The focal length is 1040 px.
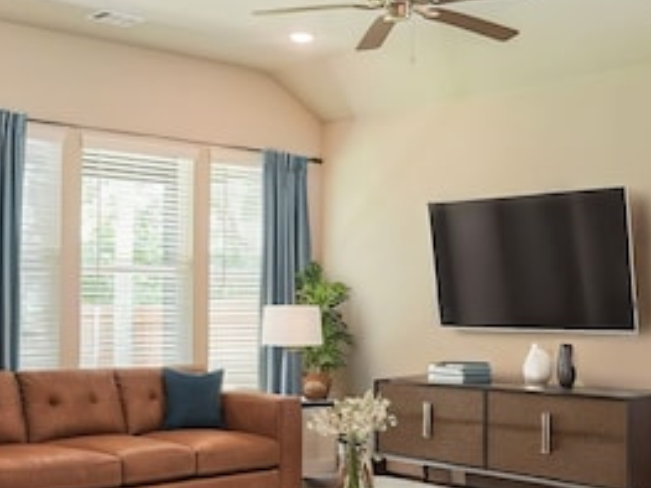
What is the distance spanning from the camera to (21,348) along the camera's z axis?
6902 mm

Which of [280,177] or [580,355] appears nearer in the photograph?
[580,355]

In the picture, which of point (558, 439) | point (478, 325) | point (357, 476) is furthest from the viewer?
point (478, 325)

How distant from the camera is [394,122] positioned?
26.1 feet

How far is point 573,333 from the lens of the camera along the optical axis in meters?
6.61

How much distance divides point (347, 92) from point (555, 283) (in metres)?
2.40

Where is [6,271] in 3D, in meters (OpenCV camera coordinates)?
(-1.97, 0.17, 6.69)

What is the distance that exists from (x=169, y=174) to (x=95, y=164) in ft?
1.94

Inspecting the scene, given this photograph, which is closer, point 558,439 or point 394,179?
point 558,439

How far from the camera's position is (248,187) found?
26.8 feet

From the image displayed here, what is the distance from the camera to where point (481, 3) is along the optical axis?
6310 millimetres

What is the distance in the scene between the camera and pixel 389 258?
26.1 ft

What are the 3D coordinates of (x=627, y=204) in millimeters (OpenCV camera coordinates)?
(1844, -243, 6210)

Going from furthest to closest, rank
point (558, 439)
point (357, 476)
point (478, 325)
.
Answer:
point (478, 325)
point (558, 439)
point (357, 476)

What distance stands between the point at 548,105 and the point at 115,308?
10.8 ft

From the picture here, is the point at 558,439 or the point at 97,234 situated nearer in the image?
the point at 558,439

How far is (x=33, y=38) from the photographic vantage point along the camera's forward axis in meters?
7.07

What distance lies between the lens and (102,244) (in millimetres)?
7358

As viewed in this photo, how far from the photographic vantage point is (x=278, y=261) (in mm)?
8206

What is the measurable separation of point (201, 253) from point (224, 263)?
24 cm

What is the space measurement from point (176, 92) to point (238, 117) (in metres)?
0.56

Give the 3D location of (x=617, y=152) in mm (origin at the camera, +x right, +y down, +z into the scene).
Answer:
(1844, -579, 6437)

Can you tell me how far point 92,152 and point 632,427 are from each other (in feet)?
13.3
